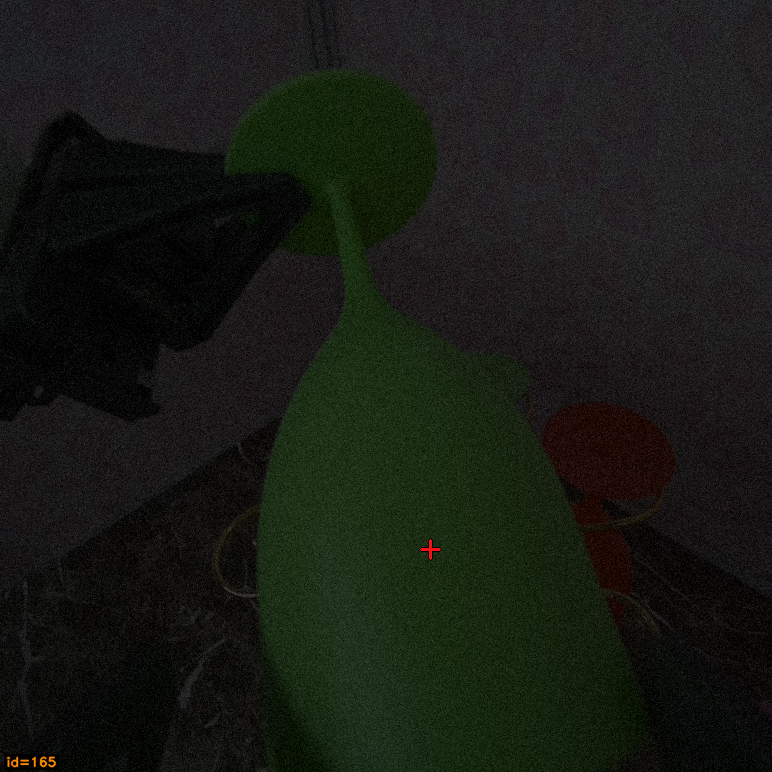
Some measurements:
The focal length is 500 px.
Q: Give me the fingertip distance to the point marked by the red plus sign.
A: About 25 millimetres.
